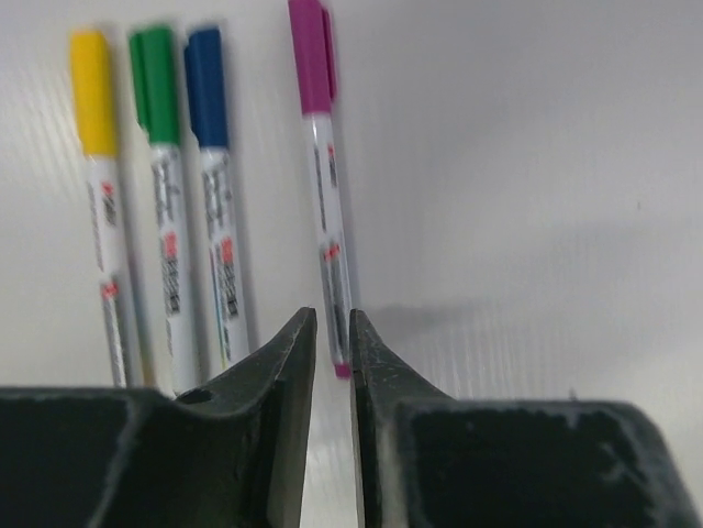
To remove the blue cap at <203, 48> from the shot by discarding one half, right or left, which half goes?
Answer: left
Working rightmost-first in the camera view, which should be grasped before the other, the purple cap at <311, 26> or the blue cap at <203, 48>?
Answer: the purple cap
